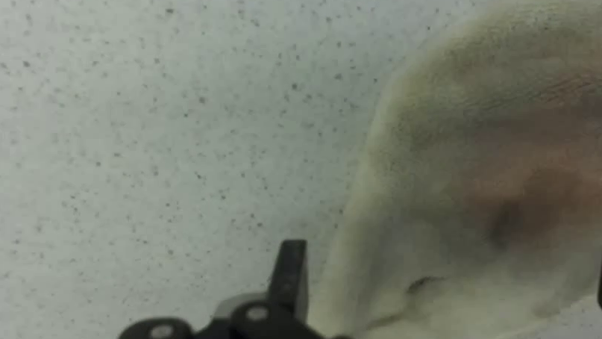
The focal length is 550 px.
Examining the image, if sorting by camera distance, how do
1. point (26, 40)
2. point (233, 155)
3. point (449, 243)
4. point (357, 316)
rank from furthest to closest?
point (357, 316), point (449, 243), point (233, 155), point (26, 40)

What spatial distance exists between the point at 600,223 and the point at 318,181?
134mm

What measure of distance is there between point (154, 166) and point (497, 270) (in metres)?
0.169

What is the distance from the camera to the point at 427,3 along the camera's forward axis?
0.203 metres

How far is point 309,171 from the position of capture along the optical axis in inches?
9.36

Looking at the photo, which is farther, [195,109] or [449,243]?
[449,243]

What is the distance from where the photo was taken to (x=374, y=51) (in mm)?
212

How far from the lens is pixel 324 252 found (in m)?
0.260

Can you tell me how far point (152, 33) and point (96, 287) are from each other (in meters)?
0.127

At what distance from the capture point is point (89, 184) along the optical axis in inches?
9.35

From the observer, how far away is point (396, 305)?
274 millimetres

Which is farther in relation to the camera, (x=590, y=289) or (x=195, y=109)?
(x=590, y=289)

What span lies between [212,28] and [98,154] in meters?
0.072

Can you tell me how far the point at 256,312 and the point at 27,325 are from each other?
8.02 inches

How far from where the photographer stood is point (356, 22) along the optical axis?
206mm

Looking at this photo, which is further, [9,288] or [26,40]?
[9,288]

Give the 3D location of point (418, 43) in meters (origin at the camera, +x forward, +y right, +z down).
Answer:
(0.210, 0.045, -0.049)

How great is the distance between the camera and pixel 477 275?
265mm

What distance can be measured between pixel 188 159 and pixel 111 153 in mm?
30

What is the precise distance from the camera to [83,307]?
0.269 m

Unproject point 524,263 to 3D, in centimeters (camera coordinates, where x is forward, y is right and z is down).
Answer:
(26.0, 11.0, 4.7)

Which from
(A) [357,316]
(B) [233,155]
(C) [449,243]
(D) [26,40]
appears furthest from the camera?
(A) [357,316]

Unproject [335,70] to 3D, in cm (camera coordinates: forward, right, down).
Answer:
(21.5, 1.4, -3.9)
